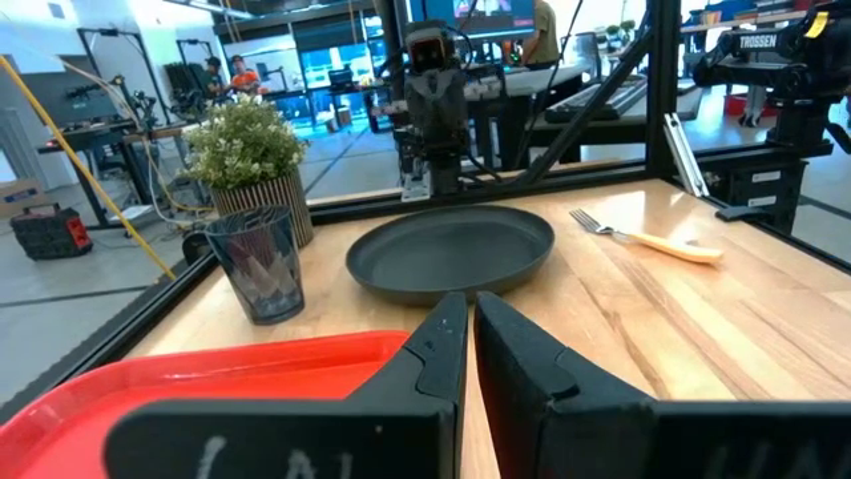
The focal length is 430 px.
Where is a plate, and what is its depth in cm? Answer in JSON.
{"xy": [450, 249], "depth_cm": 56.5}
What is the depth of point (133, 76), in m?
4.453
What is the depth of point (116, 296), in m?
2.863
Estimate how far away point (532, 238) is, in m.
0.541
